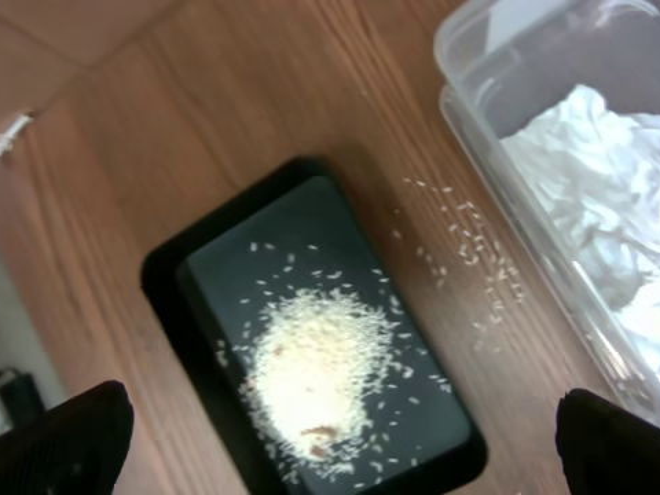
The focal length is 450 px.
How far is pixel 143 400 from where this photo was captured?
0.424 m

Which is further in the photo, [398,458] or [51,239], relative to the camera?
[51,239]

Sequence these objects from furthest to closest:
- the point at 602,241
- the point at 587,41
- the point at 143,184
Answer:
1. the point at 143,184
2. the point at 587,41
3. the point at 602,241

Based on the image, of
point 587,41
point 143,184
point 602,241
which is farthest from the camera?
point 143,184

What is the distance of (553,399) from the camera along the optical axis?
33.5 cm

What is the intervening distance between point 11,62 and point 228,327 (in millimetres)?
290

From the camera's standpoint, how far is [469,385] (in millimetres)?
351

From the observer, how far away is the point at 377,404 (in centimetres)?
36.6

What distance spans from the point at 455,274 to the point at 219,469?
0.899 feet

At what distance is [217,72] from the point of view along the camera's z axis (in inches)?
15.94

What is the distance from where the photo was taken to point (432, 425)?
0.356 metres

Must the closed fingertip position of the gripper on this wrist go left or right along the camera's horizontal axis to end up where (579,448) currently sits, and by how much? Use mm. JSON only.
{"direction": "right", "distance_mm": 46}

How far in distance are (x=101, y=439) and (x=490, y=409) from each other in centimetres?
32.5

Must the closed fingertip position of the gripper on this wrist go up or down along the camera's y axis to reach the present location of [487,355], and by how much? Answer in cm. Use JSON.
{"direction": "down", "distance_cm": 5.1}

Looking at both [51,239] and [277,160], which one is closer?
[277,160]

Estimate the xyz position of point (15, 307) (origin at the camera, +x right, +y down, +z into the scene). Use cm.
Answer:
(-109.7, 20.9, 158.8)

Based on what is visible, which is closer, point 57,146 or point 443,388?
point 443,388

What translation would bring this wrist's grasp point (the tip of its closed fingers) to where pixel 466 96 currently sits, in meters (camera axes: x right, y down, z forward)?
(0.079, -0.123, 0.167)

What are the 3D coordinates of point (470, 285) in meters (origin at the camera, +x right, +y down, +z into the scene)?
(0.112, 0.030, 0.351)

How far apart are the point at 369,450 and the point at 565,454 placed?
30.4 cm

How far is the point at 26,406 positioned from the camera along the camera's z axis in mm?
1580

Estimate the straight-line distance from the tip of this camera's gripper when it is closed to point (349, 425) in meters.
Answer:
0.300

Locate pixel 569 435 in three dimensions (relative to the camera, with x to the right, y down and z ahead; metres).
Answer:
(0.049, 0.039, 0.089)

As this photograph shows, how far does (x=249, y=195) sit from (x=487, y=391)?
0.248 meters

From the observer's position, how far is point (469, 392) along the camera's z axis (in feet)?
1.152

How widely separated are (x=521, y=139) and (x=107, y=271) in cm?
38.3

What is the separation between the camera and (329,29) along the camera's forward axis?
1.245ft
